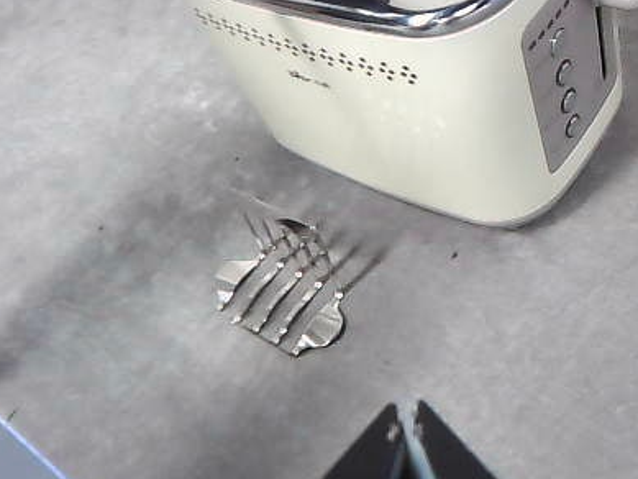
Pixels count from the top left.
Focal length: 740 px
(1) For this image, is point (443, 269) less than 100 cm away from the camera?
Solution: yes
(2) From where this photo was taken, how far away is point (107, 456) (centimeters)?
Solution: approximately 48.9 cm
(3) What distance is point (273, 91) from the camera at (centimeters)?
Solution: approximately 47.9 cm
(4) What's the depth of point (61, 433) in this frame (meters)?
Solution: approximately 0.514 m
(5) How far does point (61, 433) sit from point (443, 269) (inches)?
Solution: approximately 10.9 in
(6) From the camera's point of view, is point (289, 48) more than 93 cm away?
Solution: no
